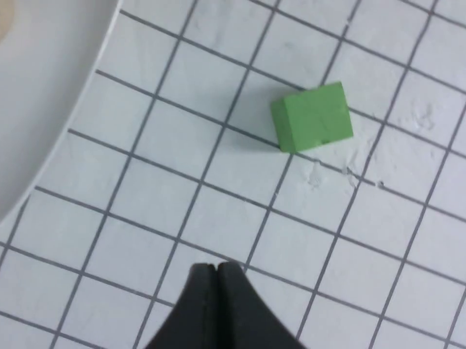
From the image, the width of the green cube seen at (310, 112) is estimated at 32 mm.
The actual length of the green cube seen at (310, 112) is close to 45 mm.
The green cube seen at (310, 112) appears at a camera distance of 254 mm.
